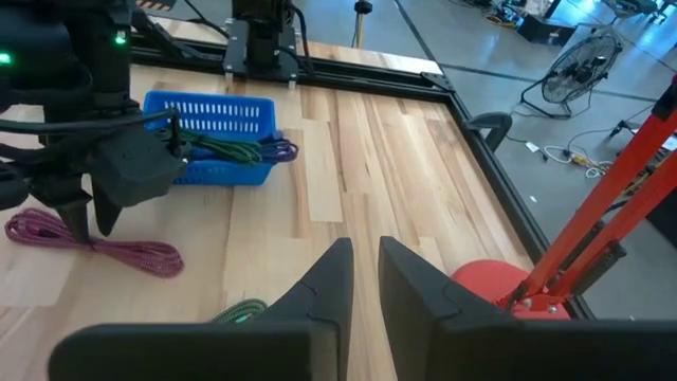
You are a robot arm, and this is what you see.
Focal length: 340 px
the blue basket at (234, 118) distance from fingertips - 16.1 in
